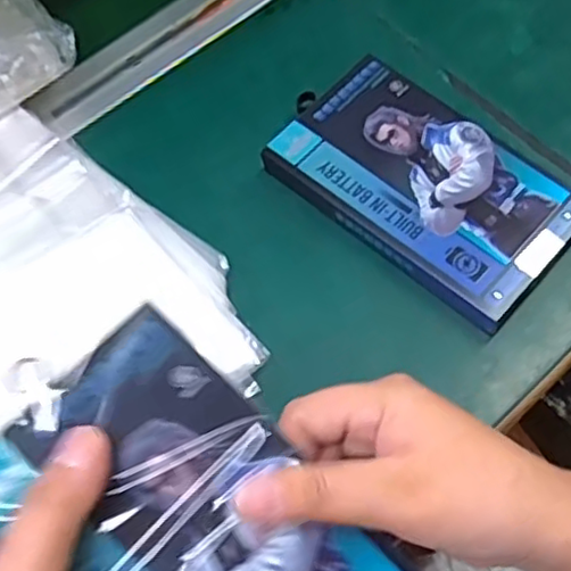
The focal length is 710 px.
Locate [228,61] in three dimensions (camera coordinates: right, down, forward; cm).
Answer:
(-3.2, -13.4, 48.6)

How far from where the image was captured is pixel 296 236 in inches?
15.84

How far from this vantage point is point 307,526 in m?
0.249

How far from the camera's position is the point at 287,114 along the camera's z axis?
45.8cm

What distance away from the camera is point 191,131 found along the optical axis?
1.495ft

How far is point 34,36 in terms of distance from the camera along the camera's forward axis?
0.435m

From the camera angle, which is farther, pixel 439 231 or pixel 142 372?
pixel 439 231

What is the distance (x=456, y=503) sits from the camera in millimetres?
238

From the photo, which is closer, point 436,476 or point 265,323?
point 436,476

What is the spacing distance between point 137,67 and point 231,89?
64 mm

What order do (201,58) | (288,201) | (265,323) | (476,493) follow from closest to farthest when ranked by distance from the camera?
(476,493) → (265,323) → (288,201) → (201,58)

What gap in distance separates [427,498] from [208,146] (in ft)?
0.906

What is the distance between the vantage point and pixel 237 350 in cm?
36.5

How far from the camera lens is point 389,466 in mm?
244

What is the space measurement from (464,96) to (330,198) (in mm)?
119

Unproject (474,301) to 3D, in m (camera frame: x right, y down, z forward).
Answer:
(0.099, 0.009, 0.362)

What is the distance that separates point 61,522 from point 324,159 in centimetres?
25.7

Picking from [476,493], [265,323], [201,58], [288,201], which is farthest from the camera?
[201,58]

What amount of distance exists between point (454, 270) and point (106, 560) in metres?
0.227

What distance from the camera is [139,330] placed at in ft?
0.841

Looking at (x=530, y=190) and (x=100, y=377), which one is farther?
(x=530, y=190)

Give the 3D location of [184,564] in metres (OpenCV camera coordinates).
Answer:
(-0.036, 0.098, 0.241)

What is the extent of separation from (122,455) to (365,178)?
22.3 cm
